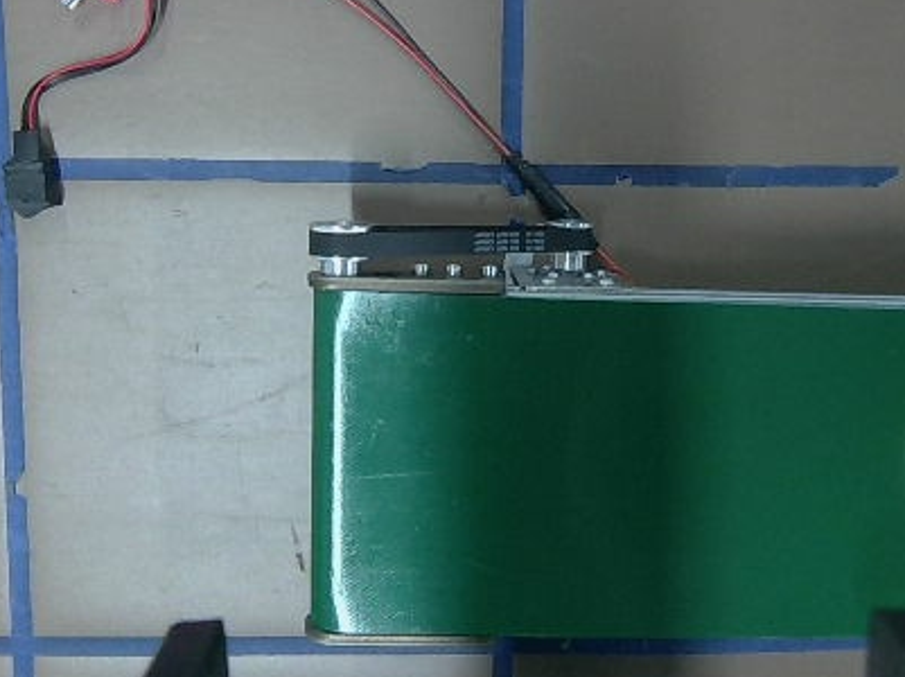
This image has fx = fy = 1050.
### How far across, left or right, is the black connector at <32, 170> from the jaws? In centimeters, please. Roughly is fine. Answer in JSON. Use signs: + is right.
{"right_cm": -21}

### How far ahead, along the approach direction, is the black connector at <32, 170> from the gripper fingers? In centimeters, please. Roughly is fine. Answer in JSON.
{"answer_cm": 32}

